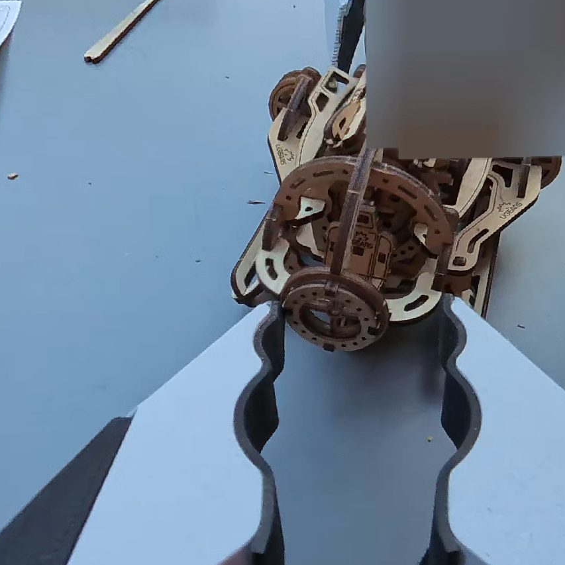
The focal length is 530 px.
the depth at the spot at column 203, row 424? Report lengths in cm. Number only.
9.3

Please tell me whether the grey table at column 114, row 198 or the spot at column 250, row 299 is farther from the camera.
grey table at column 114, row 198

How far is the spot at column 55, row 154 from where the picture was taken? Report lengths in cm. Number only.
28.7

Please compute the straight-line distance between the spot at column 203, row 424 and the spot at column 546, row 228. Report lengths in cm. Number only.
21.2

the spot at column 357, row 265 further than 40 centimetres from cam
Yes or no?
No.

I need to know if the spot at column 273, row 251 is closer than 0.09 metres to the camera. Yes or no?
No.

